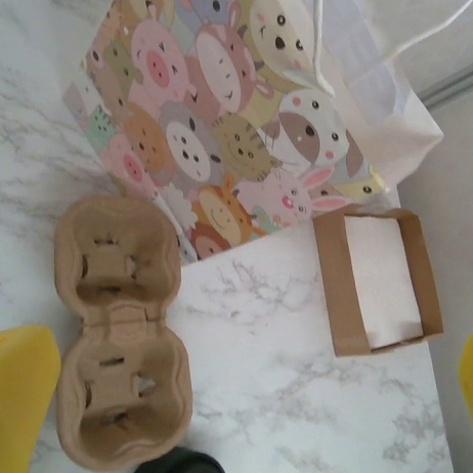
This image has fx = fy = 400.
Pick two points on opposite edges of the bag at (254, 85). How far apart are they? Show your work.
Physical size ≈ 26.8 cm
Edge pixels: (113, 177), (362, 16)
Apparent size = √((362 − 113)² + (177 − 16)²) = 297 px
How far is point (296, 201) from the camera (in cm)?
27.1
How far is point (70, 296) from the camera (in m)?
0.306
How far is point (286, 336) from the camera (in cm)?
50.2
